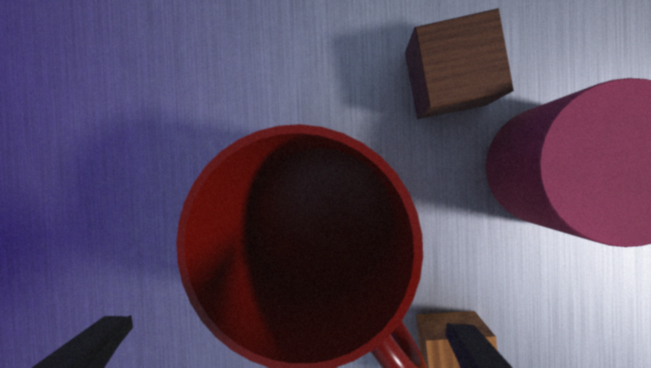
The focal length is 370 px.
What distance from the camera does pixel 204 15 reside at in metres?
0.208

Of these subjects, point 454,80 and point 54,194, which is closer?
point 454,80

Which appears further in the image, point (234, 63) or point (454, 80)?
point (234, 63)

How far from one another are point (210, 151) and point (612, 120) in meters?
0.187

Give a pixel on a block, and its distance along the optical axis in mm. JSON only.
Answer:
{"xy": [437, 340], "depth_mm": 171}

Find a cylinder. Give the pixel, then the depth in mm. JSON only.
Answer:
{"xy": [580, 164], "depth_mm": 136}

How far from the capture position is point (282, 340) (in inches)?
5.59

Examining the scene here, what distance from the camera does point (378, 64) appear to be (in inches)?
7.88

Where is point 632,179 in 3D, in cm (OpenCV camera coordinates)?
(11.3, -0.2, 13.5)

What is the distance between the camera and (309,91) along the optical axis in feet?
0.670

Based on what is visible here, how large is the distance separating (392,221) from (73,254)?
190 mm

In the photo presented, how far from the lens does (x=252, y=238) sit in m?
0.204

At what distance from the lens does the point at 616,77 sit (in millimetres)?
189

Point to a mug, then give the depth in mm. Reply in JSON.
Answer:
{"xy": [302, 251], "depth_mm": 203}

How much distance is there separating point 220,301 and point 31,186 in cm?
16.5

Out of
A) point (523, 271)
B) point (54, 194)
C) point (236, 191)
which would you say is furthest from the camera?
point (54, 194)

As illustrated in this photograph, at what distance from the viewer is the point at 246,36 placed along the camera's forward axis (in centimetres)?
20.7

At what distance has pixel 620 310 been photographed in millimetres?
192

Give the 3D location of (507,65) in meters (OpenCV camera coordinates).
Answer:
(0.079, -0.051, 0.159)
